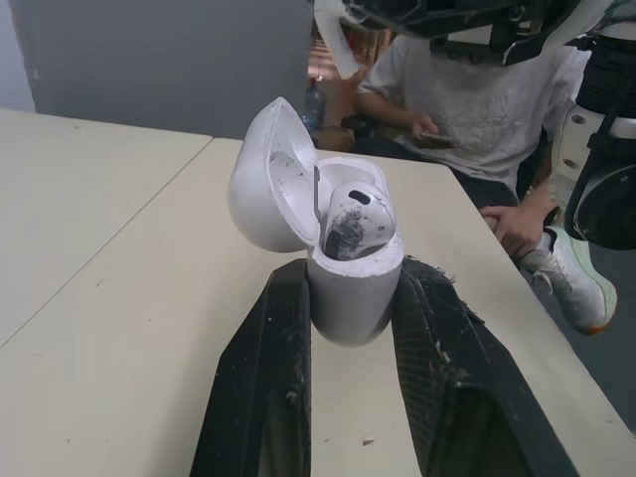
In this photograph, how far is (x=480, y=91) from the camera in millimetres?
954

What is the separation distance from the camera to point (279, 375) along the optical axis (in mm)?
61

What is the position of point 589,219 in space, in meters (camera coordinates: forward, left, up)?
(0.230, -0.160, 0.011)

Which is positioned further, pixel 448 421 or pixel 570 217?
pixel 570 217

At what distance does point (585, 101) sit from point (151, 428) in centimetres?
30.3

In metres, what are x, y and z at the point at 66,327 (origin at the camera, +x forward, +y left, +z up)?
(0.266, 0.175, -0.061)

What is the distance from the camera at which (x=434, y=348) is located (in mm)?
64

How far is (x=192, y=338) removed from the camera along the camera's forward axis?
0.27 meters

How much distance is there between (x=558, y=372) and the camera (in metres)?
0.28

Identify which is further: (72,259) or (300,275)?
(72,259)

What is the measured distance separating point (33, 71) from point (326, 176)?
937 mm

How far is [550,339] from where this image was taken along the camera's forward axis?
307mm

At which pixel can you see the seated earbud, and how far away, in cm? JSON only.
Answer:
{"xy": [356, 221], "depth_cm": 7.6}

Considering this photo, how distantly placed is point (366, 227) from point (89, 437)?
213 millimetres

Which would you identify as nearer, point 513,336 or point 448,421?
point 448,421

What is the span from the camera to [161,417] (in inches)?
8.60

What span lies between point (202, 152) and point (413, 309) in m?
0.58

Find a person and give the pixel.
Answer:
(478,88)

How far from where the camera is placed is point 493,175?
3.216 feet
